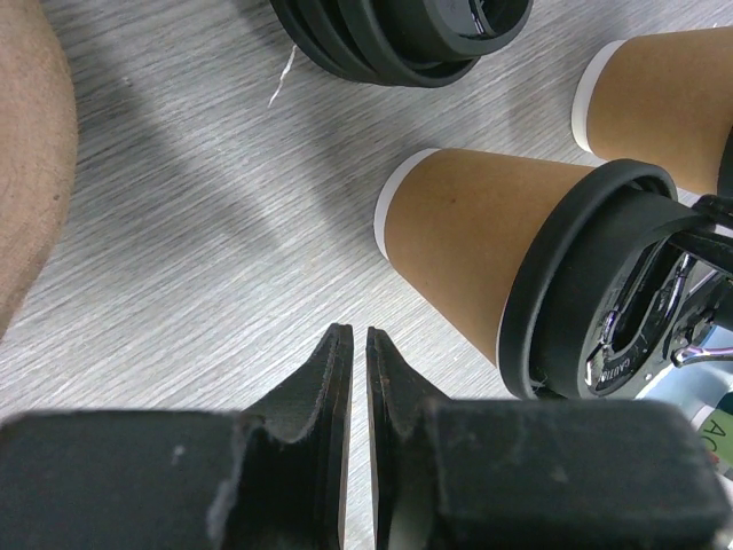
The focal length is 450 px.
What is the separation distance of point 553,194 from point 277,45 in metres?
0.10

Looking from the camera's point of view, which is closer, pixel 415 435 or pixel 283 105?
pixel 415 435

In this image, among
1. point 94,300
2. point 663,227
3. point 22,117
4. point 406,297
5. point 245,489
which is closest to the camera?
point 245,489

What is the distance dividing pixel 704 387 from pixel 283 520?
903 mm

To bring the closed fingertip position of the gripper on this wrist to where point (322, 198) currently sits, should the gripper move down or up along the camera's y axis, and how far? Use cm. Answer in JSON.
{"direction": "up", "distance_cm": 5.1}

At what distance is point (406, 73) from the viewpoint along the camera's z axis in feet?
0.46

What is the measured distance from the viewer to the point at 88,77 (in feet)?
0.42

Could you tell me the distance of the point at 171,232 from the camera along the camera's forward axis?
0.521 feet

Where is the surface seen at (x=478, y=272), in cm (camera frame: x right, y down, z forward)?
(3.5, -0.2, 14.3)

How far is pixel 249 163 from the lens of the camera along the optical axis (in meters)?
0.16

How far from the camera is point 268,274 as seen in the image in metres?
0.19

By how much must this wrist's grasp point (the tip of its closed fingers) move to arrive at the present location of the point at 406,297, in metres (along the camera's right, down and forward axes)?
(0.024, -0.008, 0.092)

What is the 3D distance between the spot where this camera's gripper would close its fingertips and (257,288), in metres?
0.06

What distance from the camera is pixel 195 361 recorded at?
18.6 centimetres

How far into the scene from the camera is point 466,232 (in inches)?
5.94

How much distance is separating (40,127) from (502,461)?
3.21 inches

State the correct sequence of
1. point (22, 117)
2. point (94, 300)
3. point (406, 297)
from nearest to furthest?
point (22, 117) < point (94, 300) < point (406, 297)

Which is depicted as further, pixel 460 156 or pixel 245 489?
pixel 460 156

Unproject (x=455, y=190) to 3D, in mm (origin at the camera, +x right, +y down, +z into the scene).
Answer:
(32, -32, 164)

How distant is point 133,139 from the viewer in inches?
5.53

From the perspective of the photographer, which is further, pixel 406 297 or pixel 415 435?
pixel 406 297

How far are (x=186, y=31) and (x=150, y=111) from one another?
0.03 meters

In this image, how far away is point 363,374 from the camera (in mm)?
249

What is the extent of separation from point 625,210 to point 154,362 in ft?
0.57

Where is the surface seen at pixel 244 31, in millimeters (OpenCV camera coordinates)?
(-40, -80, 145)

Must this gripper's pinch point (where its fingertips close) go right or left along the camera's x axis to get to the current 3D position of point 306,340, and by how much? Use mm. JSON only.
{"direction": "left", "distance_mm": 26}

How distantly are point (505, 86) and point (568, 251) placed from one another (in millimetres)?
126
